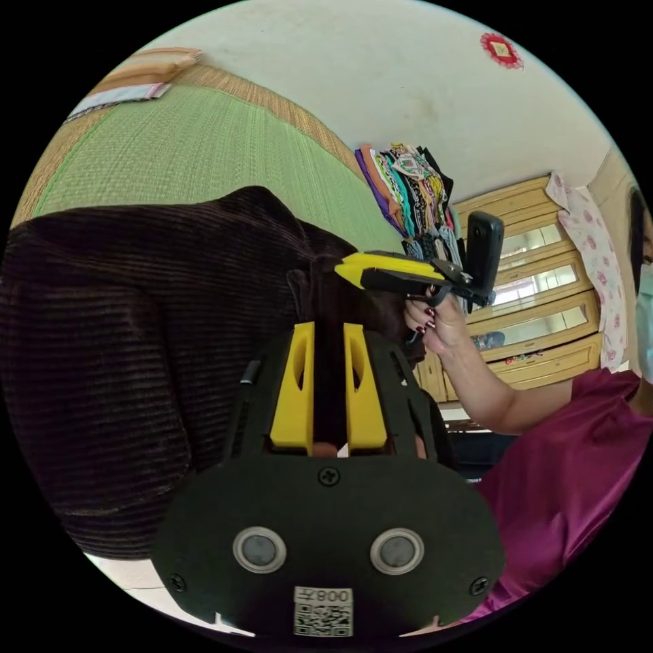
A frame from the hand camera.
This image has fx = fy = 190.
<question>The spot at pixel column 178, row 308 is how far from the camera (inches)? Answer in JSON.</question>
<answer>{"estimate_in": 5.3}</answer>
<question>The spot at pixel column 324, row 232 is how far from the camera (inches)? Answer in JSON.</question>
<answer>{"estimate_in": 12.4}</answer>
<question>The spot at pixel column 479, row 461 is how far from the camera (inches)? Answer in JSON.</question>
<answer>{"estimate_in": 31.6}</answer>
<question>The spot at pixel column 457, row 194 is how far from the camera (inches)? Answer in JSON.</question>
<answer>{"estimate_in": 55.3}</answer>
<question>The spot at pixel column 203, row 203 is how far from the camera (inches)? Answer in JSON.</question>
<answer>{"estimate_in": 6.2}</answer>
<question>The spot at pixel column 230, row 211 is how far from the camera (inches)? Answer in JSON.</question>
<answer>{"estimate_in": 7.3}</answer>
